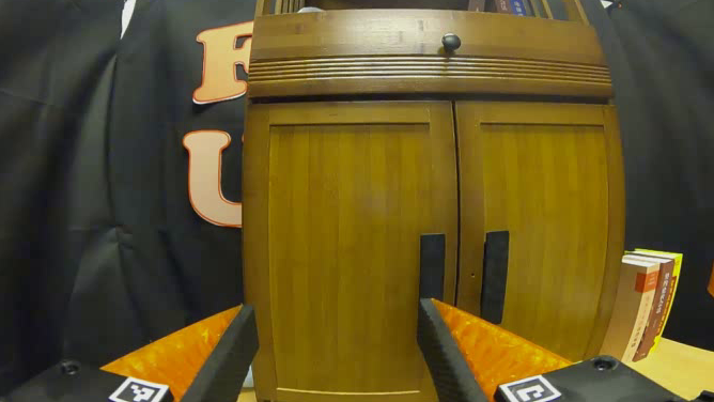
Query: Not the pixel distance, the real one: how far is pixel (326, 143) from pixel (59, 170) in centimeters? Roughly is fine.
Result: 82 cm
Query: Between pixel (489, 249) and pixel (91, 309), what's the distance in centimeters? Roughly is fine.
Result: 103 cm
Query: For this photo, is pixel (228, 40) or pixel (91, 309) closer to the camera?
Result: Pixel (91, 309)
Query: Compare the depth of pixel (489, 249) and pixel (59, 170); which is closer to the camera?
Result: Pixel (489, 249)
